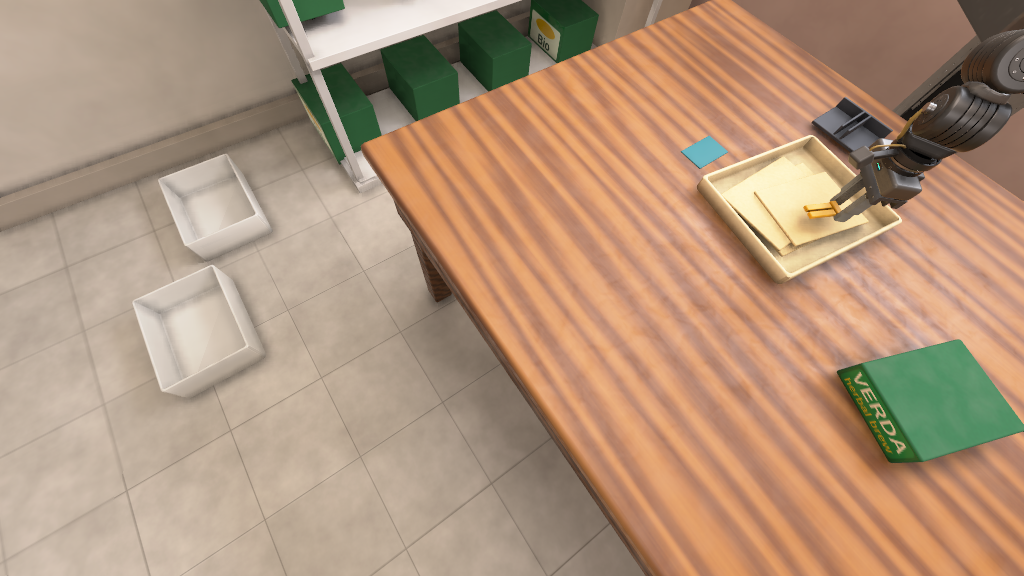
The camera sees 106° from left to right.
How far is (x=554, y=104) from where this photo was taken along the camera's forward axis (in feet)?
3.023

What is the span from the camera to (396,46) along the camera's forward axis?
68.69 inches

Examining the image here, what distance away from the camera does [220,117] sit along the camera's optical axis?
169.0cm

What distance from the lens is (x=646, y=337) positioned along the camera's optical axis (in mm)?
682

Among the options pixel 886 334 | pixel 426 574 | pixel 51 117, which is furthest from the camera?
pixel 51 117

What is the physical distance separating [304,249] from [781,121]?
1.609 meters

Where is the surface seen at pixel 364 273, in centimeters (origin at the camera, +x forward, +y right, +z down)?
(151.7, -57.2, -5.6)

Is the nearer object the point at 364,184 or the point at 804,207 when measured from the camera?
the point at 804,207

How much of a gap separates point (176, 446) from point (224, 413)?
0.496 ft

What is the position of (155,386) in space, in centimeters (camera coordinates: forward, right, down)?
(129.2, -117.7, 32.5)

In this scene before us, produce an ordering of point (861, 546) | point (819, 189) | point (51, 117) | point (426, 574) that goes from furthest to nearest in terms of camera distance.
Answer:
point (51, 117) > point (426, 574) > point (819, 189) > point (861, 546)

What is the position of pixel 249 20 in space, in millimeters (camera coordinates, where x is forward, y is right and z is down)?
(1489, -999, -1018)

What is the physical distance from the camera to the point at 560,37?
6.363 feet

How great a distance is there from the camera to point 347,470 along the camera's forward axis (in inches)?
48.05

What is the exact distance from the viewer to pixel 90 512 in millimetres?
1133

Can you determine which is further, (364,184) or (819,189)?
(364,184)

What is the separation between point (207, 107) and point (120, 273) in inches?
29.32

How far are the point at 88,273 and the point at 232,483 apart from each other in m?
1.002

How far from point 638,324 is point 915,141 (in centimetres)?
50.2

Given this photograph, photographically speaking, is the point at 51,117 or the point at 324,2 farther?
the point at 51,117

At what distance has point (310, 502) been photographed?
117.7 cm

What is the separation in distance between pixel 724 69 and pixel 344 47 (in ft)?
3.606

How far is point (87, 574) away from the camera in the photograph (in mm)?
1072
